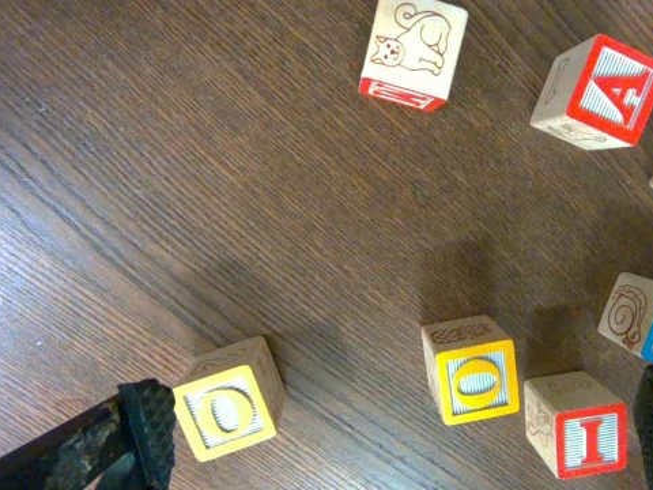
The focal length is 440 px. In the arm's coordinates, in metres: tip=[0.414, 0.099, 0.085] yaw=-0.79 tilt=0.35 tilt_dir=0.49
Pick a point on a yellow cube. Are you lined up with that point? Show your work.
Yellow cube: pixel (467, 345)
Where the gripper would land: (364, 298)
Error right in the picture ≈ 0.037 m
Error up in the picture ≈ -0.011 m
Picture right, in the arm's axes = (cos(yaw), sin(yaw)) = (cos(-0.79), sin(-0.79)) = (0.704, -0.710)
Picture up, in the arm's axes = (-sin(yaw), cos(yaw)) = (0.710, 0.704)
Move = error right × picture right + error up × picture up = 0.037 × (0.704, -0.710) + (-0.011) × (0.710, 0.704) = (0.018, -0.034) m
New position = tip + move = (0.414, 0.099) + (0.018, -0.034) = (0.432, 0.065) m
Length of the move = √(0.018² + (-0.034)²) = 0.038 m
Lined up (within 0.02 m)? 0.038 ≥ 0.02, so no
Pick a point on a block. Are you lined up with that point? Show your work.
Block: pixel (603, 86)
Where the gripper would land: (364, 298)
Error right in the picture ≈ 0.084 m
Error up in the picture ≈ 0.085 m
Picture right, in the arm's axes = (cos(yaw), sin(yaw)) = (cos(-0.79), sin(-0.79)) = (0.704, -0.710)
Picture up, in the arm's axes = (-sin(yaw), cos(yaw)) = (0.710, 0.704)
Move = error right × picture right + error up × picture up = 0.084 × (0.704, -0.710) + 0.085 × (0.710, 0.704) = (0.119, 0.000) m
New position = tip + move = (0.414, 0.099) + (0.119, 0.000) = (0.533, 0.099) m
Length of the move = √(0.119² + 0.000²) = 0.119 m
Lined up (within 0.02 m)? 0.119 ≥ 0.02, so no
